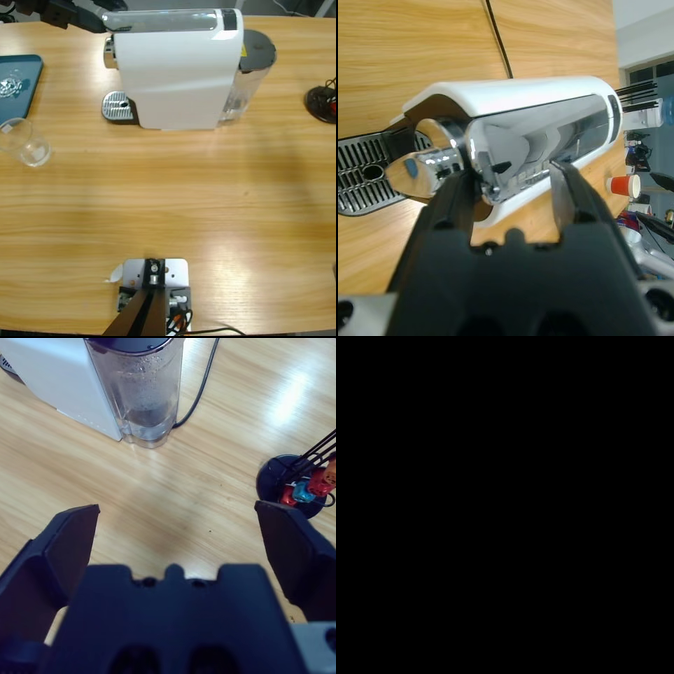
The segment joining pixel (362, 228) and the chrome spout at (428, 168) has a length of 20 cm.
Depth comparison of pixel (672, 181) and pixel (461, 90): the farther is pixel (672, 181).
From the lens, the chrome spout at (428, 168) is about 12 cm away.
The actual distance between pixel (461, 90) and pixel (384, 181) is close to 18 cm.
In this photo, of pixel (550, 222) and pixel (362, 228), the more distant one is pixel (550, 222).
